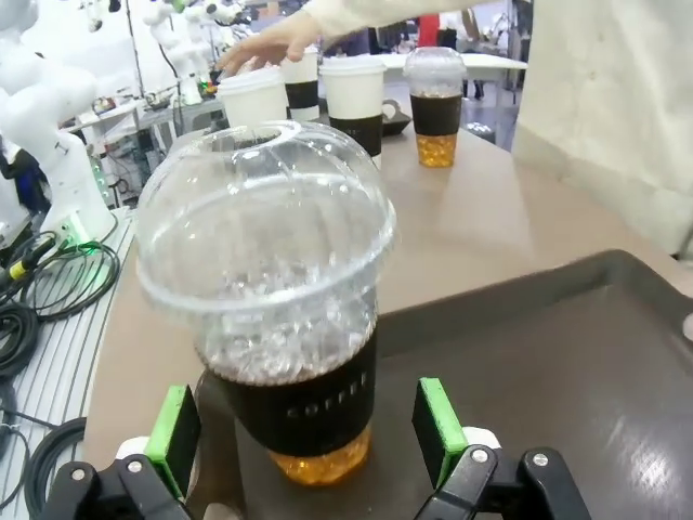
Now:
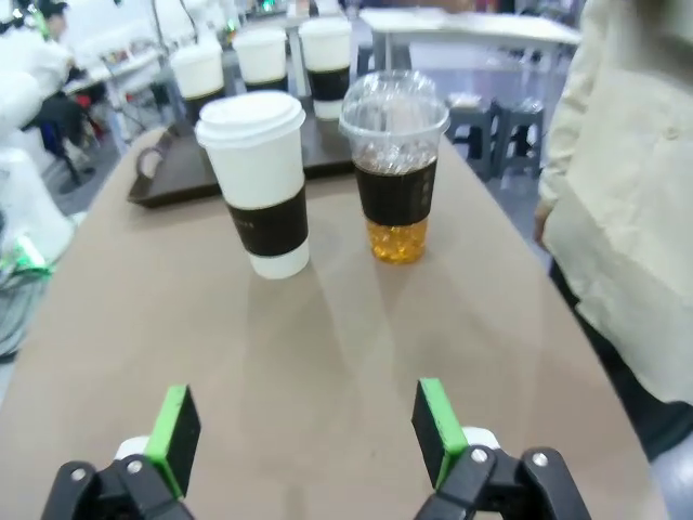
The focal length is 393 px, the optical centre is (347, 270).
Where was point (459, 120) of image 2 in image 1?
hidden
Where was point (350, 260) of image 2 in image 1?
[408, 168]
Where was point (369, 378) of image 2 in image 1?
[451, 206]
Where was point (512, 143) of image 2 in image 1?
hidden
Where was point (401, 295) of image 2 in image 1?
[449, 177]
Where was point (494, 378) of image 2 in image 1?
[524, 202]
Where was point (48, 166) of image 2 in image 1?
[24, 220]
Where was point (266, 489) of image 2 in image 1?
[414, 254]
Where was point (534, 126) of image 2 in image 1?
hidden
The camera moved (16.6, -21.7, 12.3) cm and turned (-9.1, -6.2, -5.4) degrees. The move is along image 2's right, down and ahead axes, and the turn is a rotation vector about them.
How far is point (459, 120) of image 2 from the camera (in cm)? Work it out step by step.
Same point in image 1: hidden, so can't triangulate
Depth by eye ≈ 188.1 cm
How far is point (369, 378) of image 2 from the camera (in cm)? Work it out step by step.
Same point in image 1: (451, 206)
Lens distortion: small
Corrected for the turn = (451, 206) rotated by (9.1, 6.2, 5.4) degrees = (512, 149)
Parallax in y = 149 − 378 = -229 px
Pixels from centre = 149 − 270 = -121 px
Depth = (focal length × move down − pixels from centre × move ahead) ÷ parallax = (393 × (-21.7) − (-121) × 12.3) ÷ (-229) = (-8528.1 − (-1488.3)) ÷ (-229) = -7039.8 ÷ (-229) = 30.7 cm
